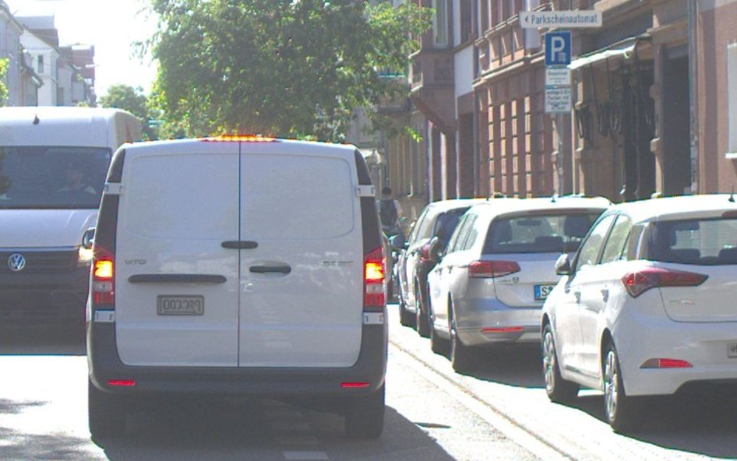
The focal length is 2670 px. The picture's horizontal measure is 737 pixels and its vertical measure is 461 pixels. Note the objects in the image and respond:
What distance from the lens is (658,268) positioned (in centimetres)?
1687

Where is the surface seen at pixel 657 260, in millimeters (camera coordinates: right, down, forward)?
(1840, 193, 17147)

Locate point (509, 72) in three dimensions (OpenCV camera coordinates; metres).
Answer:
(3.02, -3.37, 57.78)

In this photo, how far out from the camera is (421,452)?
53.6 feet

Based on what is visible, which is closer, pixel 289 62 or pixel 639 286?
pixel 639 286

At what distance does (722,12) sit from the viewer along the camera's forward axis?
3500 cm

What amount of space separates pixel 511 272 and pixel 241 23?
3212 centimetres

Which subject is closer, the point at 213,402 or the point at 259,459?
the point at 259,459

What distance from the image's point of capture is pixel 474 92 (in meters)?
66.2

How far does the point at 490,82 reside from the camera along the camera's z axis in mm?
63731

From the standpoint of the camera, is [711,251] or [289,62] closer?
[711,251]

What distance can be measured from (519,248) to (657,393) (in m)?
5.92

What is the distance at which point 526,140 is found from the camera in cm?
5741

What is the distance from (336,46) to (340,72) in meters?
1.12

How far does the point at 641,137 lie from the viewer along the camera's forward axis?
45025mm

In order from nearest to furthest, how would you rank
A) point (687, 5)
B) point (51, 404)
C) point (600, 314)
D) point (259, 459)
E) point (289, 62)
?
point (259, 459)
point (600, 314)
point (51, 404)
point (687, 5)
point (289, 62)

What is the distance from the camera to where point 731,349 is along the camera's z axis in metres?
16.6

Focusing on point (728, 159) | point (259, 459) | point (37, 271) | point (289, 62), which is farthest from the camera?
point (289, 62)

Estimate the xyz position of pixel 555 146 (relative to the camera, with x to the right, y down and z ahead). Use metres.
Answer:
(3.61, -1.60, 51.77)

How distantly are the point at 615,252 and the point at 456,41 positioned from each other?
1882 inches

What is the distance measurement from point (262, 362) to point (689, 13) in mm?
22541

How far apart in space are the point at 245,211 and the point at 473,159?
5264 cm

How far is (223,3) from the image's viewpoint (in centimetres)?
5412
